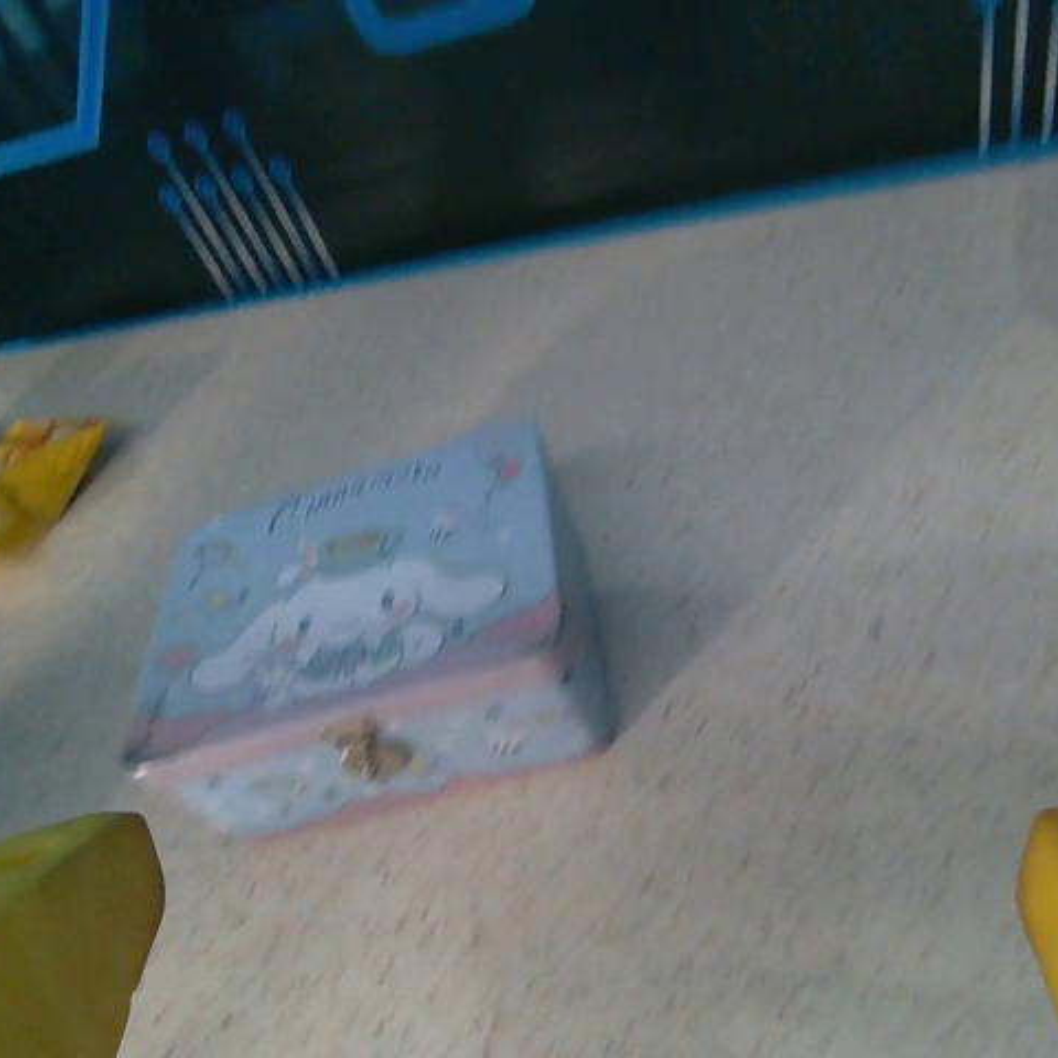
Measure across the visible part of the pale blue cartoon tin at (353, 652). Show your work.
True size ≈ 13.8 cm
Edges: (313, 490), (391, 805)
Apparent size = √((391 - 313)² + (805 - 490)²) = 325 px
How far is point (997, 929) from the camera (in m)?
0.26
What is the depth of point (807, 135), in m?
0.58
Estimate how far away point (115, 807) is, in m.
0.40
